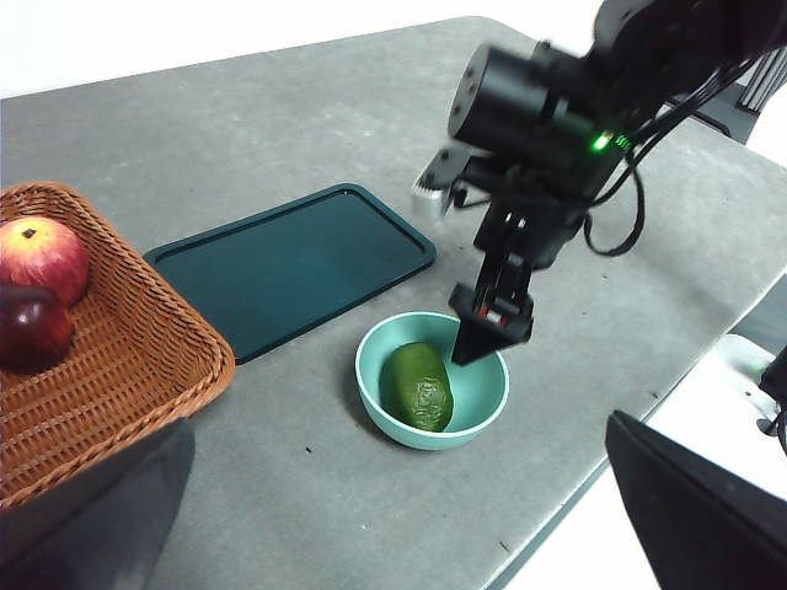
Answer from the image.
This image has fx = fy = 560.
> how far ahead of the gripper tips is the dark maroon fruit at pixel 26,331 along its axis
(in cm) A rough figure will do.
~26cm
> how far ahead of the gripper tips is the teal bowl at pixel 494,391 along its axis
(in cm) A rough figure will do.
~28cm
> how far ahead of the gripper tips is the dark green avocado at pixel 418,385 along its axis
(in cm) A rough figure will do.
~27cm
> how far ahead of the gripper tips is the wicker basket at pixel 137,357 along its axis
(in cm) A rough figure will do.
~30cm
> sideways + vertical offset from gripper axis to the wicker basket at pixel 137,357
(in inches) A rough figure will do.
Left 8in / down 5in
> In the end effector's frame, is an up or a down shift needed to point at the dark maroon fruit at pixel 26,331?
Down
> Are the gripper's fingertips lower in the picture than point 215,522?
No
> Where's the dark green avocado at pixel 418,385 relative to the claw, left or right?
Right
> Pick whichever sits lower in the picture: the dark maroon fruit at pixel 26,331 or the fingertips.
The fingertips
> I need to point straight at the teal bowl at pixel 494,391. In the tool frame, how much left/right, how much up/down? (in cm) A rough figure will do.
Right 7cm / down 15cm
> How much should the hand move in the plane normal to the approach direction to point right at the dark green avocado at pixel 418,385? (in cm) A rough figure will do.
Right 1cm / down 14cm
